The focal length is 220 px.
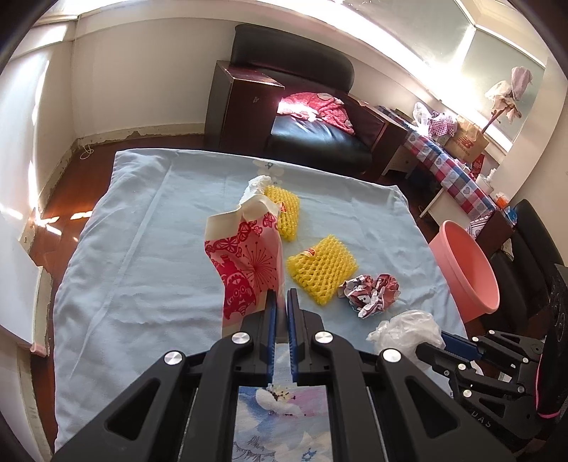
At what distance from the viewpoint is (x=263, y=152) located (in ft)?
2.602

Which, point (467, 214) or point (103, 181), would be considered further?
point (467, 214)

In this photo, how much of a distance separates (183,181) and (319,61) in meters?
1.254

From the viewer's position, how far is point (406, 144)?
4.600ft

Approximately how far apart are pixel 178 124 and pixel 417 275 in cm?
150.3

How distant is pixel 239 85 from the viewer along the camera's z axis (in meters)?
0.553

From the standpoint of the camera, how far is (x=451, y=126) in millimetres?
1184

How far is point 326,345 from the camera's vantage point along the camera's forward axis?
71 mm

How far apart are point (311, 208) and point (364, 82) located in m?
1.656

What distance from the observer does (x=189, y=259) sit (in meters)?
0.206

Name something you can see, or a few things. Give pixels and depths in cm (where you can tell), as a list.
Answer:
- pink-and-red patterned paper bag [249, 256]: 11.4 cm
- cardboard box [467, 142]

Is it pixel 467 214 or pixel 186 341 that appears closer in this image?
pixel 186 341

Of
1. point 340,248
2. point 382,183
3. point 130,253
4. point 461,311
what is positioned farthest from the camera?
point 382,183

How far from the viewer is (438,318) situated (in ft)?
0.806

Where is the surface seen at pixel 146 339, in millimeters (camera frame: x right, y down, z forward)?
(-113, 82, 143)

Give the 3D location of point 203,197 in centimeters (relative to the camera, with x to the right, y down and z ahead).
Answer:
(-10.0, -5.6, 26.4)

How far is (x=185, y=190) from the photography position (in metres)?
0.261

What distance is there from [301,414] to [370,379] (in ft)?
0.409
